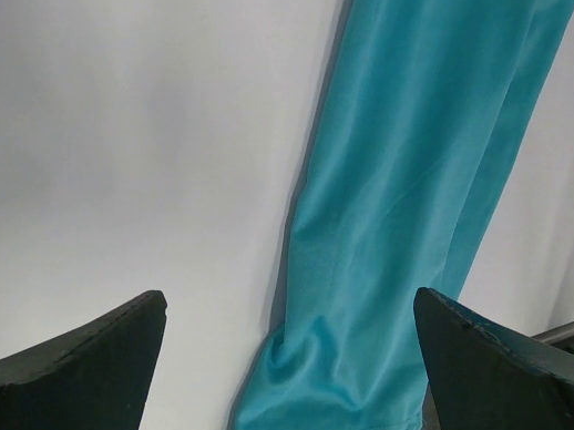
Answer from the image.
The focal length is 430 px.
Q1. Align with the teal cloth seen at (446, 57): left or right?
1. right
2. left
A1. 1

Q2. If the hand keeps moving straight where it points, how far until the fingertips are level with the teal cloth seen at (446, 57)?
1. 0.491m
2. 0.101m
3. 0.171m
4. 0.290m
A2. 3

